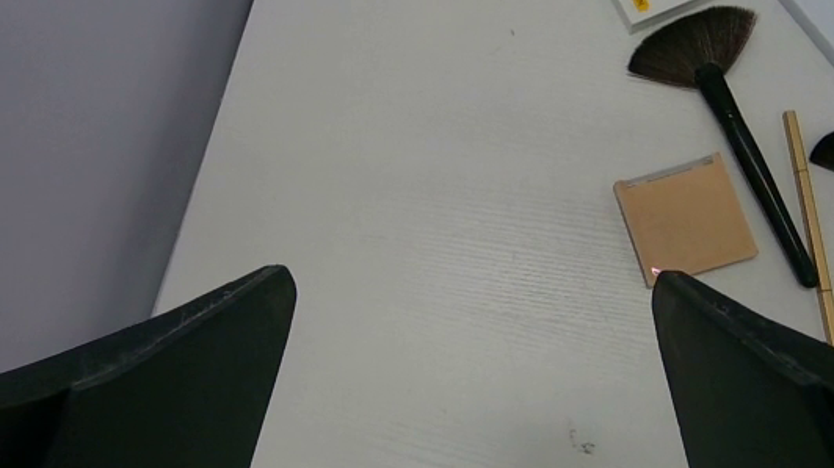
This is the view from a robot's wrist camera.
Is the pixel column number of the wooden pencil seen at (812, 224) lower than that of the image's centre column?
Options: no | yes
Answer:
no
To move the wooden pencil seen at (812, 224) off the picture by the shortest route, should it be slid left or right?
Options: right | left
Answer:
right
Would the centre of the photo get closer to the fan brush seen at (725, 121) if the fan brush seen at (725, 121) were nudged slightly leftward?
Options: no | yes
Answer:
yes
